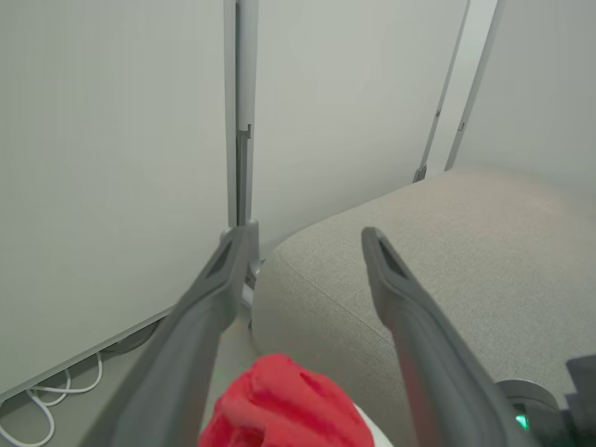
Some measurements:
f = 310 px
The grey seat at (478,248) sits 22 inches from the camera.
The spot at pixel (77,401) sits 25 inches from the camera.
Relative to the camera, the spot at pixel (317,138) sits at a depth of 34 inches.
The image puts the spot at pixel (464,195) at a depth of 30 inches.
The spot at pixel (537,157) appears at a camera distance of 43 inches.
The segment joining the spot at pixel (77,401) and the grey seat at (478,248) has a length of 34 inches.
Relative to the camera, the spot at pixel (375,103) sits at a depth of 39 inches.
